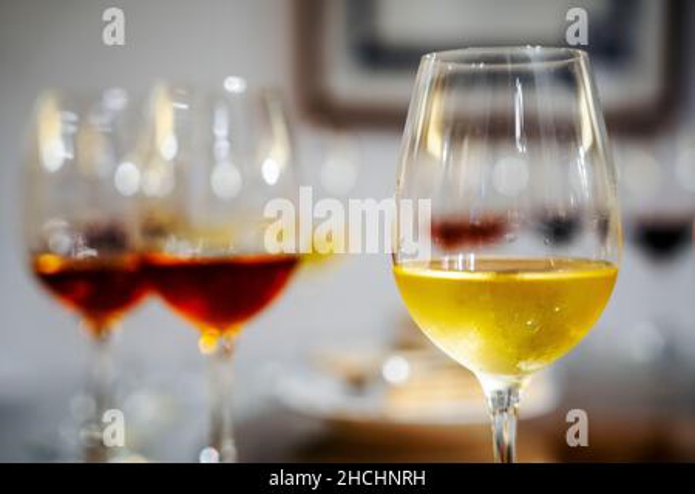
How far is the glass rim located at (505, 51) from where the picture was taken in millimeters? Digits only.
501
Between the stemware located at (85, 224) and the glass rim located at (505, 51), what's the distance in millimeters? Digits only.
260
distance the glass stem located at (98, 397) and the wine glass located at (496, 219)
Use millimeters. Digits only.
282
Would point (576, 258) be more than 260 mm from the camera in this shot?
Yes.
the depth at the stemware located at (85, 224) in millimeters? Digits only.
675
